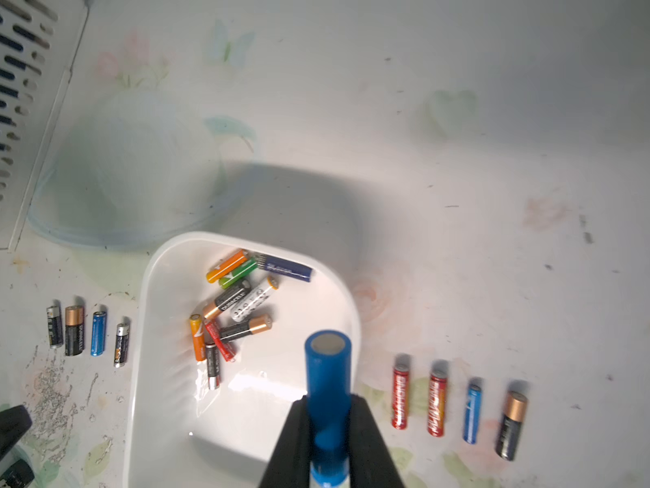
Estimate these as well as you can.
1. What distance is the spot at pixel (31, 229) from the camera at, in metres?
~0.301 metres
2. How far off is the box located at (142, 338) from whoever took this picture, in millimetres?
~213 millimetres
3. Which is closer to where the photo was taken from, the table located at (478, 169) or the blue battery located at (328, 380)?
The blue battery
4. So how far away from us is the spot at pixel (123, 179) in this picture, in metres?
~0.277 metres
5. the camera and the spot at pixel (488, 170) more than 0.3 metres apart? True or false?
False
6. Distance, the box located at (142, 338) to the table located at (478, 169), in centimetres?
~29.4 centimetres
